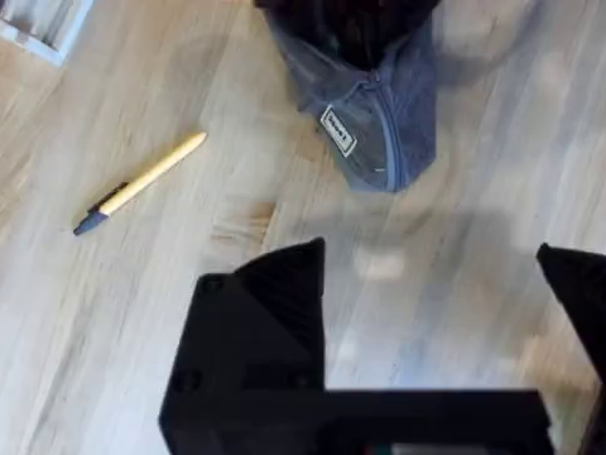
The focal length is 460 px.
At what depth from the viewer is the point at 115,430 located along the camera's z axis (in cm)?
40.7

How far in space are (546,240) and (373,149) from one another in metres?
0.161

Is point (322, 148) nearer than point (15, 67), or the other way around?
point (322, 148)

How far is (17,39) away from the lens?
0.395 metres

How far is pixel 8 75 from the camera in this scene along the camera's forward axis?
17.91 inches

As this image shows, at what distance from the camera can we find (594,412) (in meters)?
0.344

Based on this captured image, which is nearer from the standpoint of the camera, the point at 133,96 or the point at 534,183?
the point at 534,183

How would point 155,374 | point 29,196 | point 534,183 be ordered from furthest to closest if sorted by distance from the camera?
point 29,196
point 155,374
point 534,183

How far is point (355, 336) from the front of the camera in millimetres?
376

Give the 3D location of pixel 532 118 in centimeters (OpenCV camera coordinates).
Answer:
(18.5, -8.8, 36.4)

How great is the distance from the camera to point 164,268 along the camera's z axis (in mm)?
410

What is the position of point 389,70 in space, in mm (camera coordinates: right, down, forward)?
(57, -103, 300)

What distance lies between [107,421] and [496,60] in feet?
1.480

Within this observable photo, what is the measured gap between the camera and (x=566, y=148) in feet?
1.172

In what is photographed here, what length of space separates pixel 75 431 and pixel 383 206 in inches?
13.13

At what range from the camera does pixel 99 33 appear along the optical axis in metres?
0.440

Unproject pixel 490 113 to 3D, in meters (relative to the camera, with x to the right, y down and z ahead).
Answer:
(0.153, -0.093, 0.370)

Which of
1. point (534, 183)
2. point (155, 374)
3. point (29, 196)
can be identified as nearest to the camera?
point (534, 183)

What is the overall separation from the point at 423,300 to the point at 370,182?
0.105 m

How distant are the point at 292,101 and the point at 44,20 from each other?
0.235m

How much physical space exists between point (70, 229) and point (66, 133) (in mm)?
89

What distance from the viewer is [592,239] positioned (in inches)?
13.76

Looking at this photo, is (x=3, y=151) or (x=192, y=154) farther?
(x=3, y=151)
